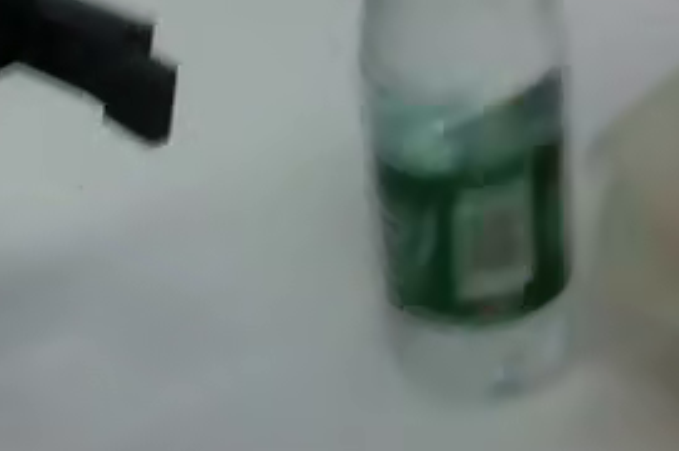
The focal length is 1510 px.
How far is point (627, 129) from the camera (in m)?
0.49
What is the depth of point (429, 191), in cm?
43.6
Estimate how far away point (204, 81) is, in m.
0.71
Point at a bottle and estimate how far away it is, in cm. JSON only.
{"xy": [464, 136], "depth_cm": 42.7}
